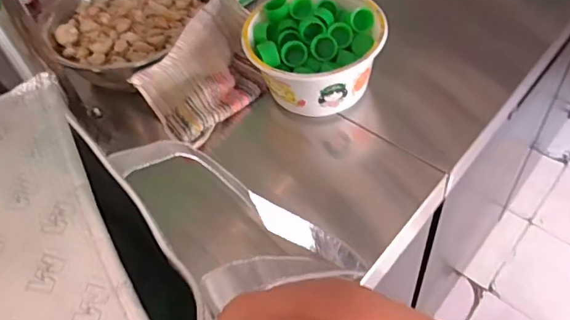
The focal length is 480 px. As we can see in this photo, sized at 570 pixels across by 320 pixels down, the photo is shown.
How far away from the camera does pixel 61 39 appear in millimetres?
688

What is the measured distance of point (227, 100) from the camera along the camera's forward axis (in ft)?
2.143

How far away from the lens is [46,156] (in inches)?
11.25

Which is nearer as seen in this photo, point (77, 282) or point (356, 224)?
point (77, 282)

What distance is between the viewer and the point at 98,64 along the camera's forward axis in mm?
650

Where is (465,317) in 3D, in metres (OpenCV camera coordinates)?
(0.567, 0.494, 1.515)

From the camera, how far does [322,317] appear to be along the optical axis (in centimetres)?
18.3

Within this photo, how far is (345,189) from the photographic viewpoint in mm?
895

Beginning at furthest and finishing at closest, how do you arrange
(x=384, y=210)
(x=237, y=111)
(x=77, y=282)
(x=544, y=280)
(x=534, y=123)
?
(x=544, y=280), (x=534, y=123), (x=384, y=210), (x=237, y=111), (x=77, y=282)

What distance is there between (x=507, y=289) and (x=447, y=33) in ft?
2.852

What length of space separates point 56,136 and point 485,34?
1.044 metres

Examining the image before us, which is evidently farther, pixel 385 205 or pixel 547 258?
pixel 547 258

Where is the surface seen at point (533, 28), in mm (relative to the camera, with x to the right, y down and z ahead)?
(532, -281, 1006)

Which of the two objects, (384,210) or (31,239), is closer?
(31,239)

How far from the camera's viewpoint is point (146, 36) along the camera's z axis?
2.208ft

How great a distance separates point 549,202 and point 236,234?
1.396 metres

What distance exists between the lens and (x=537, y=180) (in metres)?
1.796

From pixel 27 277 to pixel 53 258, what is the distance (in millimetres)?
14

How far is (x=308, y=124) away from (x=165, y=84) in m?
0.198

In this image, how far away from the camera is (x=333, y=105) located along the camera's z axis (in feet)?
1.978

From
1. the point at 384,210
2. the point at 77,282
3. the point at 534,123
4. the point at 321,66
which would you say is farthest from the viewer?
the point at 534,123

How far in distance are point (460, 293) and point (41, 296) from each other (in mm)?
1489

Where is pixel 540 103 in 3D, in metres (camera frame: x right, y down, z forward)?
(0.599, -0.134, 1.111)
